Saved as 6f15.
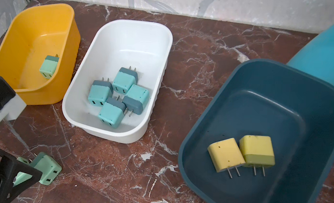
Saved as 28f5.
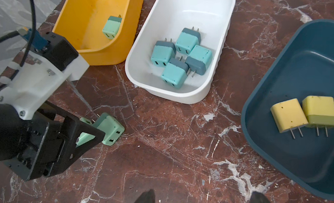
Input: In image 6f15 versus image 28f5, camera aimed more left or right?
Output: right
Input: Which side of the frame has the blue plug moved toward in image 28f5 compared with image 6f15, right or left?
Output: right
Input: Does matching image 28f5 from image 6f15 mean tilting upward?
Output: no
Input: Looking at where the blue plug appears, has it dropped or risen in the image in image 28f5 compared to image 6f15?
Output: risen
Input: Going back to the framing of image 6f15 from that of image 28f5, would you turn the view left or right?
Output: right
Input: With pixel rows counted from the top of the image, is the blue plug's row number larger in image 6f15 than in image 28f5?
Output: yes
